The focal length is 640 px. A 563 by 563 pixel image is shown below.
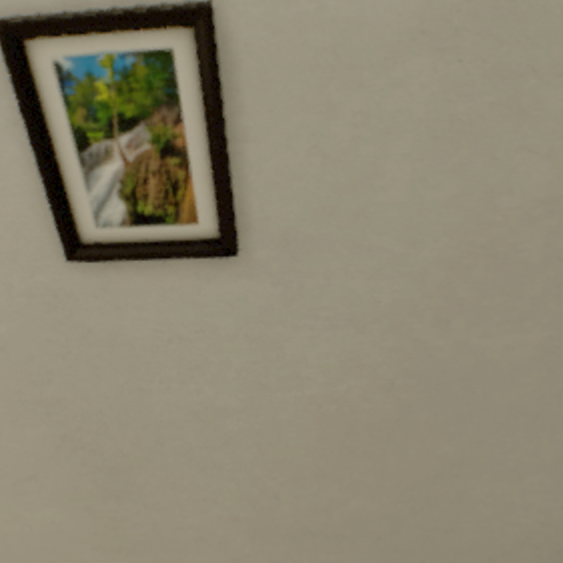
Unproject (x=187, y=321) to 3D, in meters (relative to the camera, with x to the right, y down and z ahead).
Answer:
(-0.13, 0.05, 0.85)

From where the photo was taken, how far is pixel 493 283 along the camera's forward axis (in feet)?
2.64

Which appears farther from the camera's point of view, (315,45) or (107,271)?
(107,271)

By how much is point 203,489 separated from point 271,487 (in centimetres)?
11

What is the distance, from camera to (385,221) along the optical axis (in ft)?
2.44

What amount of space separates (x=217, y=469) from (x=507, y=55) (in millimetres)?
751

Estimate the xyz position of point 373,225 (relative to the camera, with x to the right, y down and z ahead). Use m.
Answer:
(0.10, -0.07, 0.75)

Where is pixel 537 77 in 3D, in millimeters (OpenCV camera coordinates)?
(247, -202, 634)

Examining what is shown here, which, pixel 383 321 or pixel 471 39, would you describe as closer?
pixel 471 39

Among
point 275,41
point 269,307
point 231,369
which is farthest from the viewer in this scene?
point 231,369

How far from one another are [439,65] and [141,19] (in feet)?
0.96

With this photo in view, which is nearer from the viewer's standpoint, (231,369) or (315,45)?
(315,45)

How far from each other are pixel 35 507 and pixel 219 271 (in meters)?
0.65

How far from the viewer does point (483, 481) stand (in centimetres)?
107

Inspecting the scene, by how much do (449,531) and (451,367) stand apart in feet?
1.32

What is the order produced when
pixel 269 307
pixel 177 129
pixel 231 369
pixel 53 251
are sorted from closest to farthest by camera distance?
pixel 177 129
pixel 53 251
pixel 269 307
pixel 231 369

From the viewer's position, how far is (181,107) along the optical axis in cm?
64

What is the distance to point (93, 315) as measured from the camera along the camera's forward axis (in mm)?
839

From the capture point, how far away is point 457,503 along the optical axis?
1108mm

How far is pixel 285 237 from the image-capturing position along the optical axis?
2.49ft

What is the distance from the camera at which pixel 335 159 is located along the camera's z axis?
69 cm

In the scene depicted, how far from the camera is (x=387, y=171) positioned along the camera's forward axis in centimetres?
70

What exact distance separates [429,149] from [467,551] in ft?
2.66
